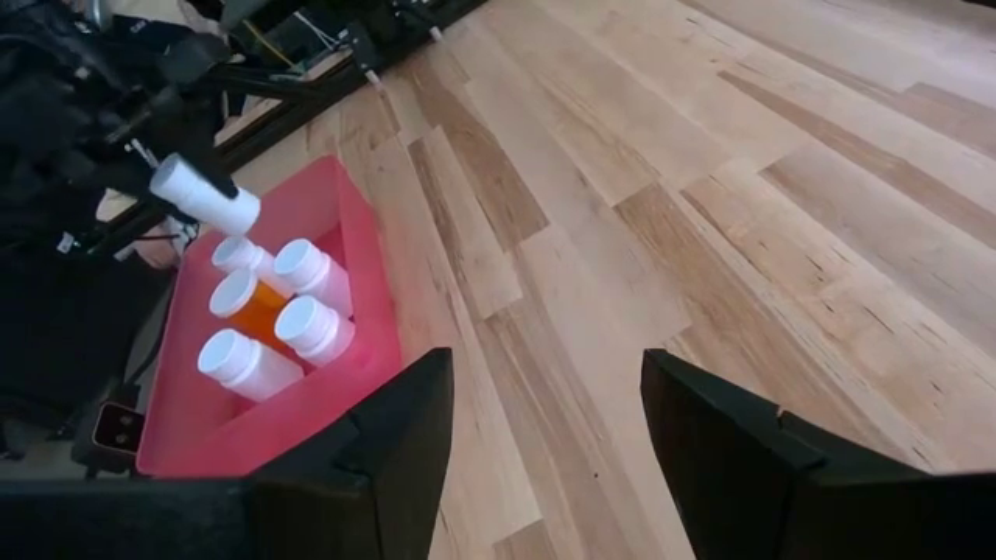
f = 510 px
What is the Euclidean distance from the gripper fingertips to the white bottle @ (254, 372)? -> That's about 33.2 cm.
